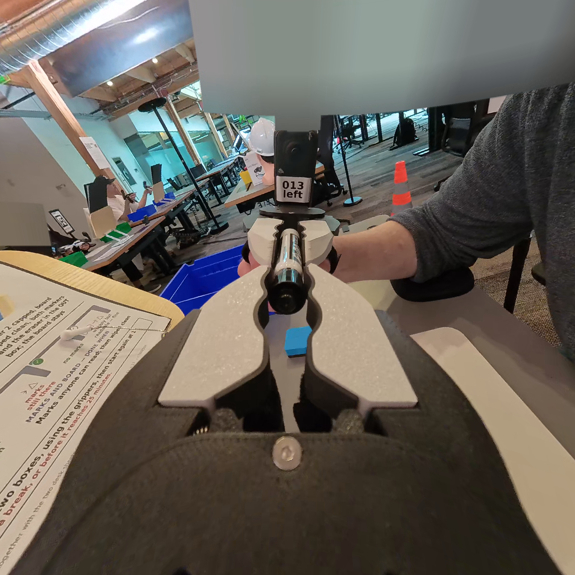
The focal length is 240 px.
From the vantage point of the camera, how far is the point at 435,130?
3.47 meters

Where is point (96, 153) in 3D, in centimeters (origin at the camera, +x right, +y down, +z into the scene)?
(-289.4, -203.9, 366.2)

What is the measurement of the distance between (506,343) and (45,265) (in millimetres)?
585

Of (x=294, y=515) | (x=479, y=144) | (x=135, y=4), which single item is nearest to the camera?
(x=294, y=515)

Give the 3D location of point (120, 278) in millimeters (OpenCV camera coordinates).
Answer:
(-2501, -141, 3614)

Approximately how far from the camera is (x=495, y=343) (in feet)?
1.05

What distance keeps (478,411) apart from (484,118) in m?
2.32

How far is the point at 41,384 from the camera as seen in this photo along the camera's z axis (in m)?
0.20

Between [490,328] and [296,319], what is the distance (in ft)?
1.01

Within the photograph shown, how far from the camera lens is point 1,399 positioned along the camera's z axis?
188 mm

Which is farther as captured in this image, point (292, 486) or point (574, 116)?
point (574, 116)

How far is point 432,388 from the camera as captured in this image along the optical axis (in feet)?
0.21

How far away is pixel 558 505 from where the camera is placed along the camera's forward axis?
0.20 meters

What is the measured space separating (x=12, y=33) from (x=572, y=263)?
4863 mm

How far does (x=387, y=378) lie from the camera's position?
0.223 ft

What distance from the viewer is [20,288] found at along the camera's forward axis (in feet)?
0.84

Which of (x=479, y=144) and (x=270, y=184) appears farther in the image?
(x=270, y=184)
